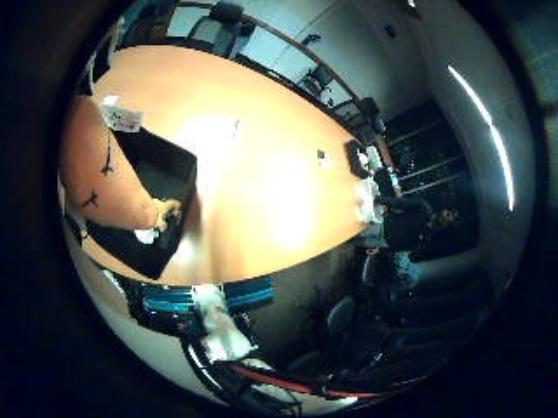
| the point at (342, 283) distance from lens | 1.805 metres |
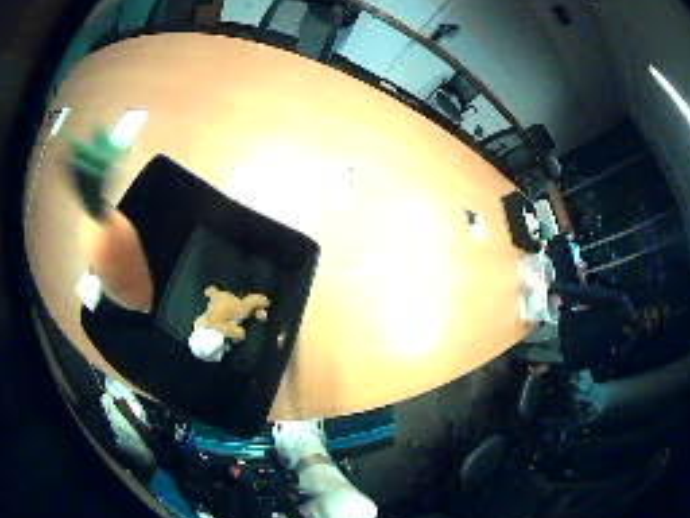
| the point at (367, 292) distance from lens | 0.606 metres |
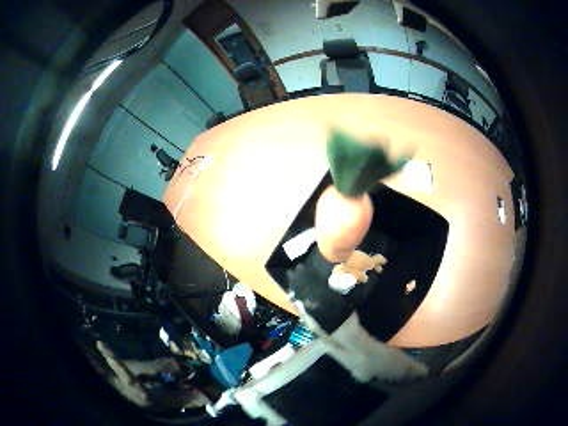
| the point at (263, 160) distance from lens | 0.821 metres |
